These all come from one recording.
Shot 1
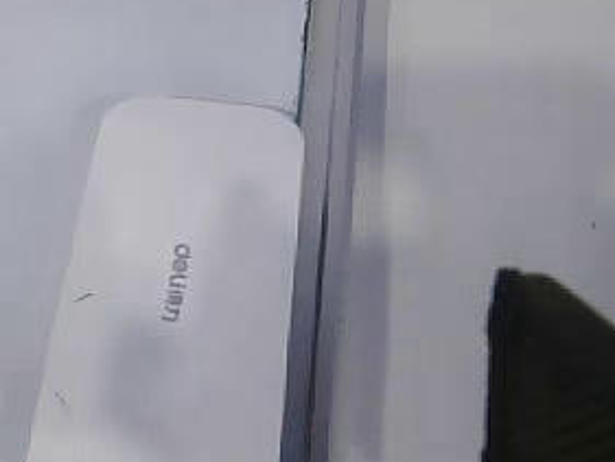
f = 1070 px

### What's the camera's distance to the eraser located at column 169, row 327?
28 centimetres

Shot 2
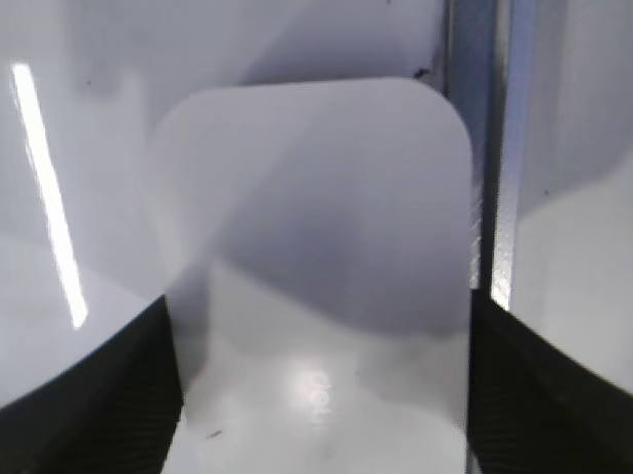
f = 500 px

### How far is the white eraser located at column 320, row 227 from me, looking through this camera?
10 centimetres

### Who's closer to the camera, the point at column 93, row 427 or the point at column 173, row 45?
The point at column 93, row 427

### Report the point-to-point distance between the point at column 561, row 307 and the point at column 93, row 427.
12 centimetres

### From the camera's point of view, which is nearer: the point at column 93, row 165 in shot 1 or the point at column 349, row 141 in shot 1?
The point at column 93, row 165 in shot 1

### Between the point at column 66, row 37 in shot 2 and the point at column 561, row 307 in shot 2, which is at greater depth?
The point at column 561, row 307 in shot 2

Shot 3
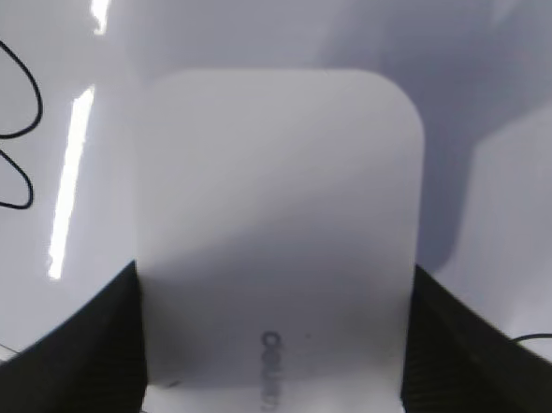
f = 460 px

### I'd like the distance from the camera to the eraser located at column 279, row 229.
10 centimetres

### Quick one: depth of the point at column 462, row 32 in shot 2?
11 centimetres

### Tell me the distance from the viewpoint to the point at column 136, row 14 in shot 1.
37 centimetres

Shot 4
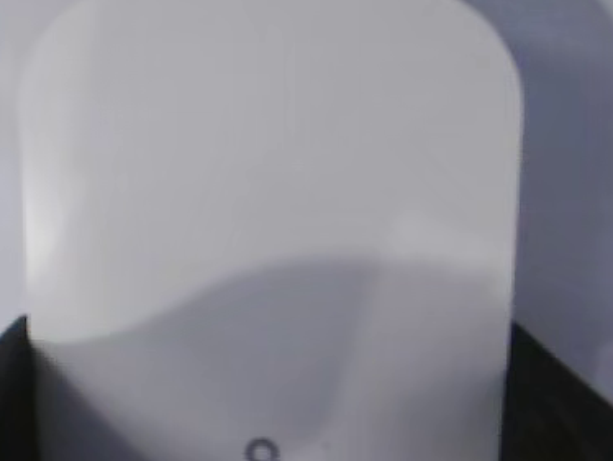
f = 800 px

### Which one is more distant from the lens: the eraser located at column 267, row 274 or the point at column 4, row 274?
The point at column 4, row 274

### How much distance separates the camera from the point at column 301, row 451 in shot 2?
11 centimetres

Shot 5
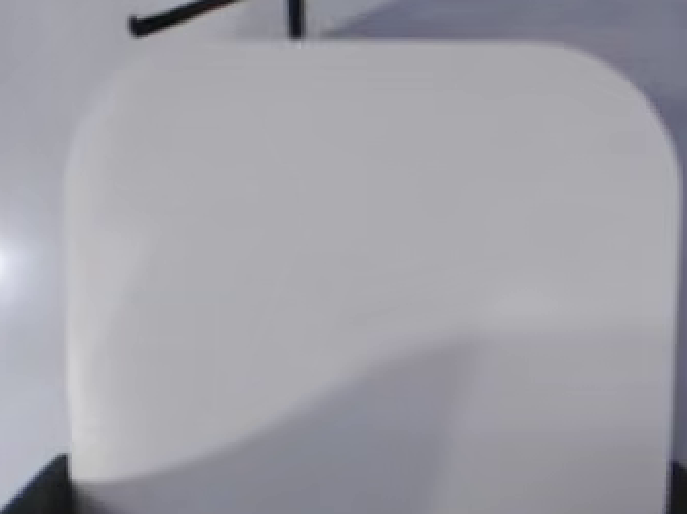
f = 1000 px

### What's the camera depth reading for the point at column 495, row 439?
10 centimetres

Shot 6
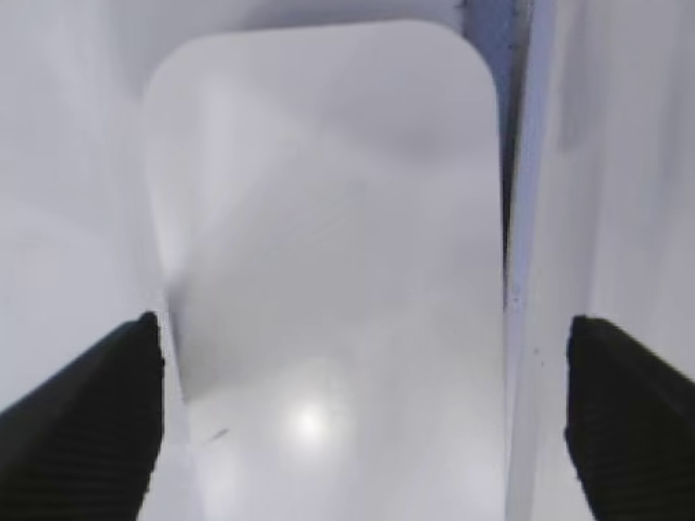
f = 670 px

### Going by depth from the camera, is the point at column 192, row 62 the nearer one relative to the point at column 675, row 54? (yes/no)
Yes

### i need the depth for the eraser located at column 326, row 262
12 centimetres

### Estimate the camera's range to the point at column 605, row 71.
14 centimetres

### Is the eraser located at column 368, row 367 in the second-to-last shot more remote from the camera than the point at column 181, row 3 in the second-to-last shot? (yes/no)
No

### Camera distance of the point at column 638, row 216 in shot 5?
10 centimetres

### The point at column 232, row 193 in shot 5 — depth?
10 centimetres

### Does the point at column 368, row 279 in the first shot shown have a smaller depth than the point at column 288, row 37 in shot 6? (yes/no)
No

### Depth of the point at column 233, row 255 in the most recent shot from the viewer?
12 centimetres

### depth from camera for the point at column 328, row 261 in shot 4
10 centimetres

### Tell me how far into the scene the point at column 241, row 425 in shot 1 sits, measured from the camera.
27 centimetres

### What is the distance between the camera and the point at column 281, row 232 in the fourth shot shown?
10 centimetres

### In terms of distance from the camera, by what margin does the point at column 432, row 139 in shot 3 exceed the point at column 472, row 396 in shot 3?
8 centimetres

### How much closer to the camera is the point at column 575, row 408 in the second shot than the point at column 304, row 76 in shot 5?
3 centimetres

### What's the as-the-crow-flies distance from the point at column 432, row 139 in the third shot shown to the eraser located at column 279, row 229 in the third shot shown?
8 centimetres

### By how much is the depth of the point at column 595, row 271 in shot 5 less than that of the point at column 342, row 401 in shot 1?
22 centimetres

